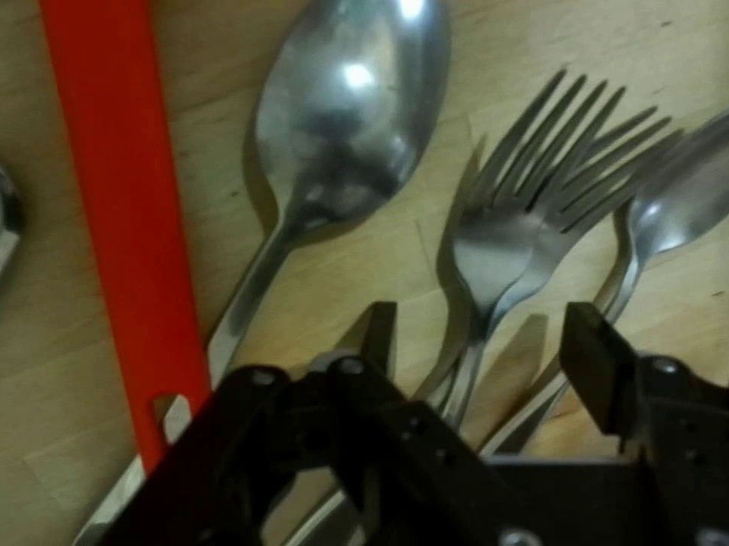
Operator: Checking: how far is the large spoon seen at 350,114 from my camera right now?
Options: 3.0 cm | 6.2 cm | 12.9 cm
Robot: 12.9 cm
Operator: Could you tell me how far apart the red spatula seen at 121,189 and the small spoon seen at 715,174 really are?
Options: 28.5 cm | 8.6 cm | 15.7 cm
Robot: 15.7 cm
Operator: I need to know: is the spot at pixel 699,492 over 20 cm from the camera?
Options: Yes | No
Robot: No
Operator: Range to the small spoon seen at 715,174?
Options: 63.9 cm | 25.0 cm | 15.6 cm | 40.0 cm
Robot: 15.6 cm
